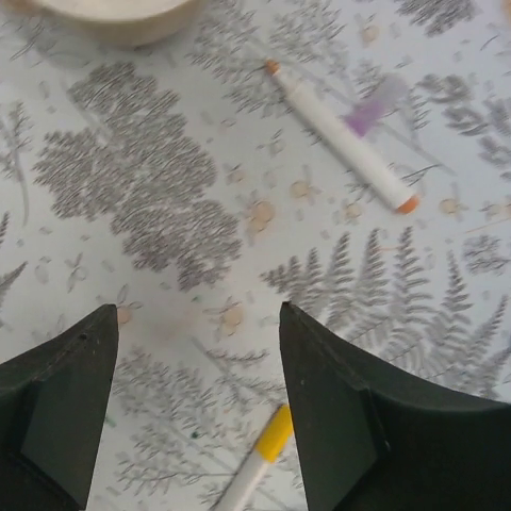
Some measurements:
Before grasping the white pen at [357, 153], should you move the gripper right? Answer yes or no. yes
Could you work out how far sideways the hand must move to line up with the purple-ended cap at [392, 87]? In mm, please. right 108 millimeters
Straight-line distance, gripper fingertips to the yellow-ended pen at [277, 433]? In mm, please. about 121 millimeters
How far forward until the jaws are level with the purple-ended cap at [392, 87]? In mm, please. about 145 millimeters
Would a 84 millimeters advance of the TCP along its approach vector fall short of the white pen at [357, 153]? Answer yes or no. yes
